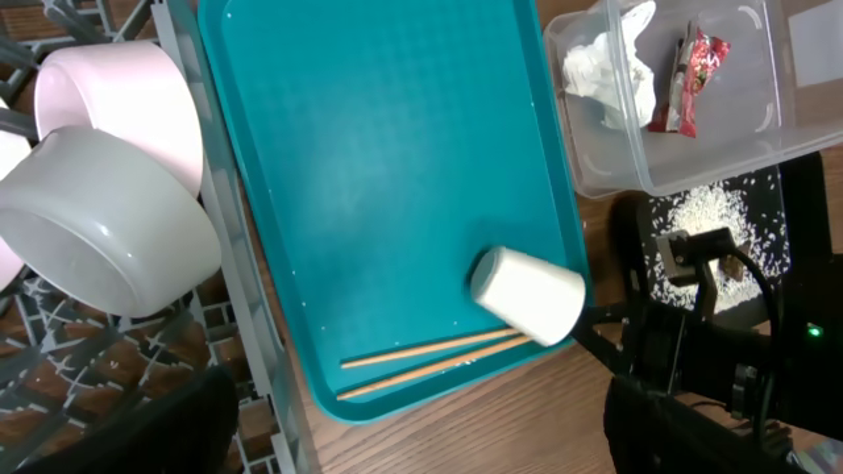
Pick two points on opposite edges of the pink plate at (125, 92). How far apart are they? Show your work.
True size ≈ 9.3 cm
Opposite edges: (39, 68), (200, 129)
Size in the image = √((200 − 39)² + (129 − 68)²) = 172 px
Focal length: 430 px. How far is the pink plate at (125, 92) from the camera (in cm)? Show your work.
Distance from the camera = focal length × true size / size in the image = 430 × 9.3 / 172 = 23.3 cm
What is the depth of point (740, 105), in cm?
50.6
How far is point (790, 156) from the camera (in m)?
0.408
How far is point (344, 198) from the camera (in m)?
0.391
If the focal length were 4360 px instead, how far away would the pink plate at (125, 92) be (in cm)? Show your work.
Distance from the camera = focal length × true size / size in the image = 4360 × 9.3 / 172 = 235.7 cm
